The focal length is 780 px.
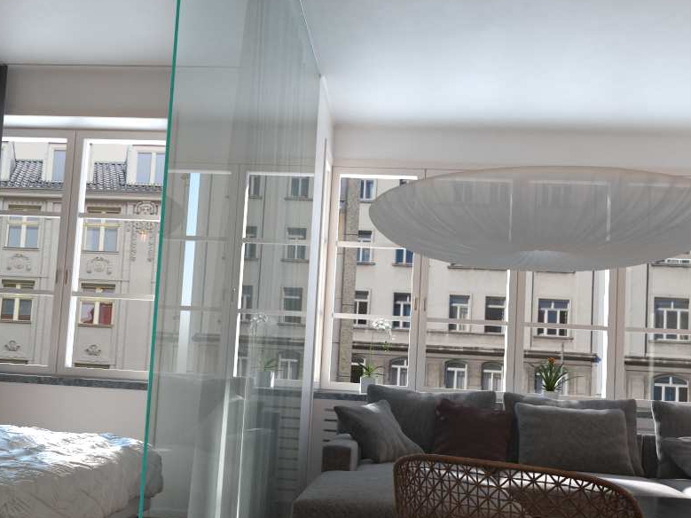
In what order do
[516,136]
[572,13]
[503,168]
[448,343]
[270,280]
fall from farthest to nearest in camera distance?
[448,343]
[516,136]
[572,13]
[270,280]
[503,168]

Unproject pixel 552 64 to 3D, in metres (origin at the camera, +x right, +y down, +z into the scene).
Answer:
(1.19, -1.12, 4.68)

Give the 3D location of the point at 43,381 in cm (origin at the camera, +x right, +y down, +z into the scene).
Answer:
(-190, 77, 482)

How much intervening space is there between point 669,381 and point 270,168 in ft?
174

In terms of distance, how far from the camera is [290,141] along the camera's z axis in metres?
3.91

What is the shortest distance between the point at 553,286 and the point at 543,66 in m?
55.4

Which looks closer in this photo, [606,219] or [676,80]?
[606,219]

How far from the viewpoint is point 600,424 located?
469 cm

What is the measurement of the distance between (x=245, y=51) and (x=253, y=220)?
63cm

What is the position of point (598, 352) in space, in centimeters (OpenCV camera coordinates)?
(1789, 665, 5579)

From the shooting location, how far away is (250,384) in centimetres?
311

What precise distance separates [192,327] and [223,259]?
0.41m

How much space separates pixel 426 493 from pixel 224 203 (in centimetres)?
115

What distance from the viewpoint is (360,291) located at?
64.0m

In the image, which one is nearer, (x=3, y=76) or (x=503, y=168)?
(x=503, y=168)

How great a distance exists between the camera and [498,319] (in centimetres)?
5940

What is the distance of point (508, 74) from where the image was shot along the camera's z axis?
15.9 ft

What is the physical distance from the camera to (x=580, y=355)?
5630cm

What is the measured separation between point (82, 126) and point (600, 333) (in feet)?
180

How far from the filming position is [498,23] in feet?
13.8

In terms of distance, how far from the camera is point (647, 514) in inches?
110

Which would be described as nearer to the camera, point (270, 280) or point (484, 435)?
point (270, 280)

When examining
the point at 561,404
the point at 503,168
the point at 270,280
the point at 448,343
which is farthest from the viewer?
the point at 448,343
